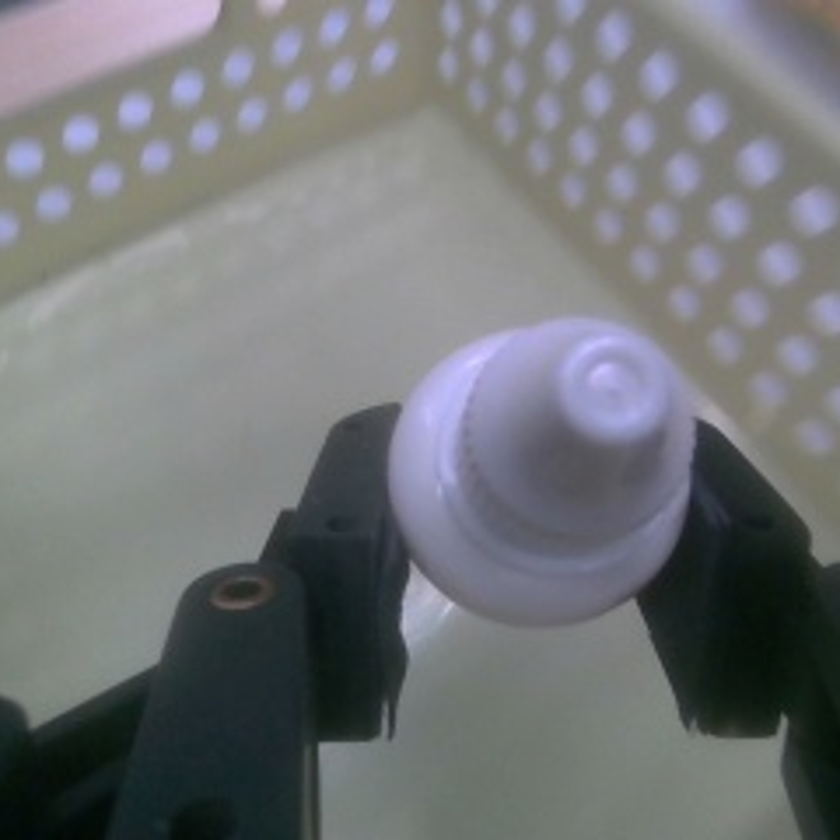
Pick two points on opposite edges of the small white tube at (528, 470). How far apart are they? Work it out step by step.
Actual span ≈ 3.2 cm
Edge pixels: (390, 470), (691, 470)
Span in pixels = 691 - 390 = 301 px
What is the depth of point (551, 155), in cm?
20.9
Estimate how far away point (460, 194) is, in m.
0.233
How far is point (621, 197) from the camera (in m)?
0.192
